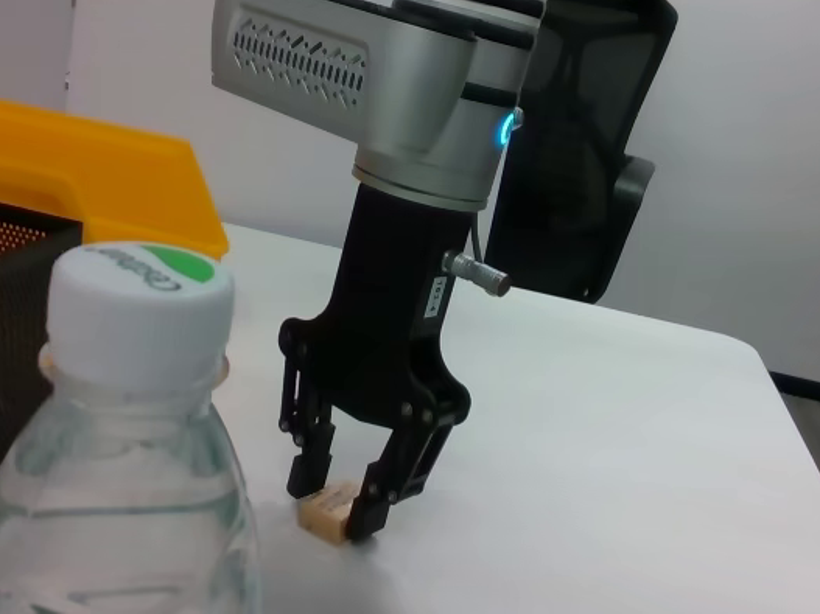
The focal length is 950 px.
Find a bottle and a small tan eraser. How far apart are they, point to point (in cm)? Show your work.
Bottle: pixel (114, 509), depth: about 16.7 cm
Small tan eraser: pixel (324, 512), depth: about 40.8 cm
Gap across the image: about 7.3 cm
Depth gap = 40.8 - 16.7 = 24.1 cm
Straight-line distance = sqrt(gap across the image^2 + depth gap^2) = sqrt(7.3^2 + 24.1^2) = 25.2 cm
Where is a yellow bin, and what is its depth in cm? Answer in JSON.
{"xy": [131, 185], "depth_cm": 58.0}
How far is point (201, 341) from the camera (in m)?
0.165
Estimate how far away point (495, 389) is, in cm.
59.8
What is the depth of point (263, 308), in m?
0.665
